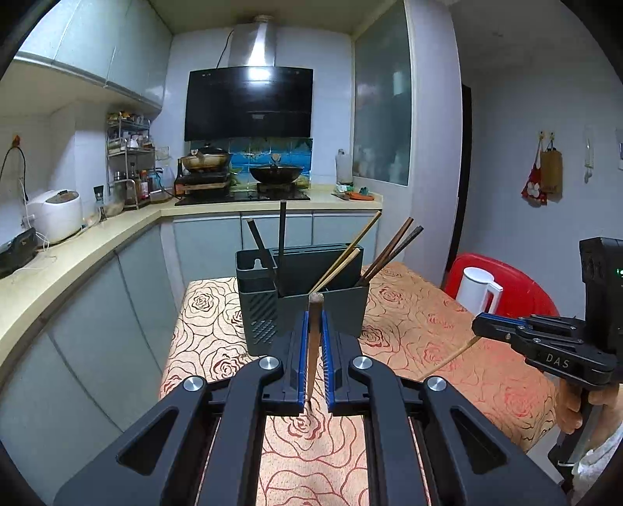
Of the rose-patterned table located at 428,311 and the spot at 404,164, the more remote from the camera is the spot at 404,164.
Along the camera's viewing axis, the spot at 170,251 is 112.0 centimetres out.
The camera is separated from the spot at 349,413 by 6.6 centimetres.
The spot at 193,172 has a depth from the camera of 120.4 centimetres.
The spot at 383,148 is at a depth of 120.4 centimetres.
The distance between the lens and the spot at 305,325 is 10.8 centimetres.
